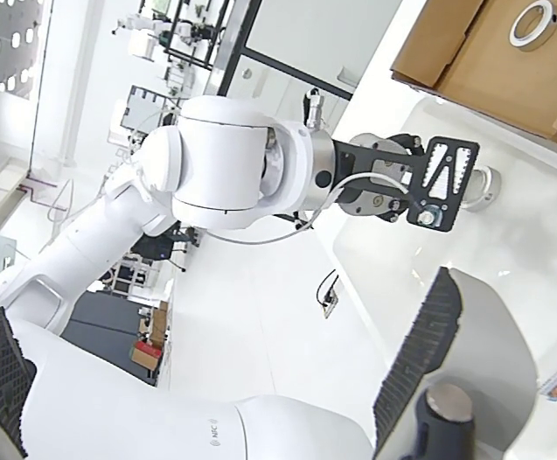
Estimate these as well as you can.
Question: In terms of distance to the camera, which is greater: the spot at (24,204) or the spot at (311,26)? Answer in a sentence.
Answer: In terms of distance to the camera, between the spot at (24,204) and the spot at (311,26) the larger belongs to the spot at (24,204).

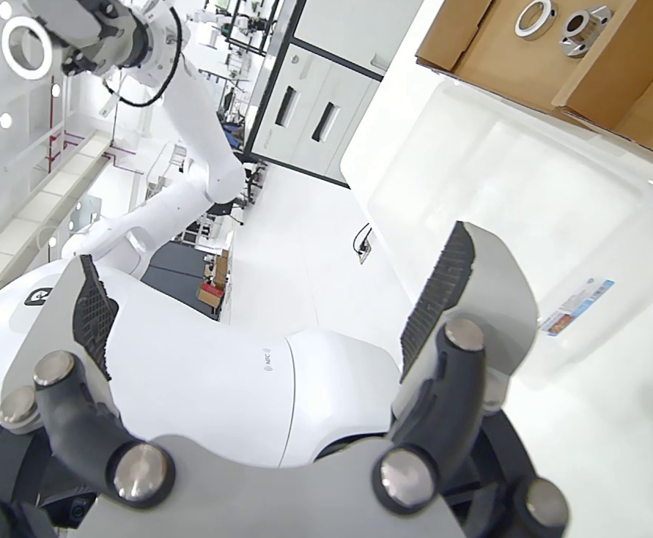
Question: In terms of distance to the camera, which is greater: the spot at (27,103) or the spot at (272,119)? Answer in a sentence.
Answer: In terms of distance to the camera, between the spot at (27,103) and the spot at (272,119) the larger belongs to the spot at (27,103).

